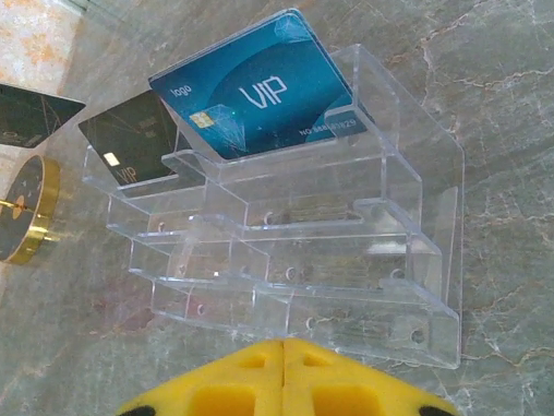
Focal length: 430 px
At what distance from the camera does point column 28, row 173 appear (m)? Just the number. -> 0.602
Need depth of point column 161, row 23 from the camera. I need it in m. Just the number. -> 0.486
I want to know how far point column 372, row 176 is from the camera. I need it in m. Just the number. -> 0.179
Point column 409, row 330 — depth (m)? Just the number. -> 0.201
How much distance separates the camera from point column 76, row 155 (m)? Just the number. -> 0.551
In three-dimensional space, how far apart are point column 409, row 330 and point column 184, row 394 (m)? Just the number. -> 0.157
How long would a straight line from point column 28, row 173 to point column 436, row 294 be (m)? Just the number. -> 0.595
